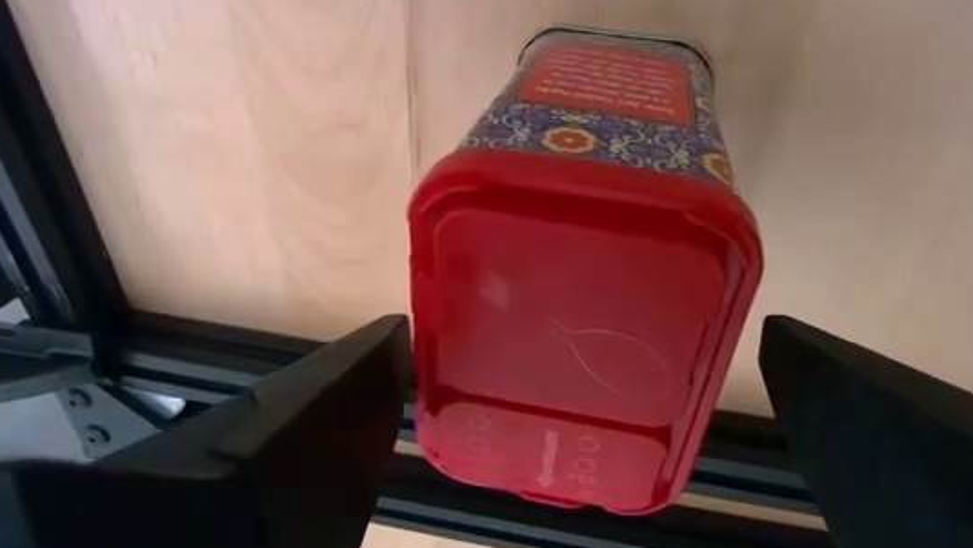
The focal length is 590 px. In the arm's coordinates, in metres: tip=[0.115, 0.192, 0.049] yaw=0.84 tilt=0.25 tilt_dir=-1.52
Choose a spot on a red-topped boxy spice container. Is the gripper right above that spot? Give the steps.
Red-topped boxy spice container: pixel (584, 263)
Where the gripper would land: (593, 341)
Gap right in the picture ≈ 0.000 m
Gap up in the picture ≈ 0.030 m
Picture right, in the arm's axes = (cos(yaw), sin(yaw)) = (cos(0.84), sin(0.84)) = (0.667, 0.745)
Picture up, in the arm's axes = (-sin(yaw), cos(yaw)) = (-0.745, 0.667)
Move = gap right × picture right + gap up × picture up = 0.000 × (0.667, 0.745) + 0.030 × (-0.745, 0.667) = (-0.022, 0.020) m
New position = tip + move = (0.115, 0.192) + (-0.022, 0.020) = (0.093, 0.212) m
Distance to move = √((-0.022)² + 0.020²) = 0.030 m
Lined up (within 0.02 m)? 0.030 ≥ 0.02, so no
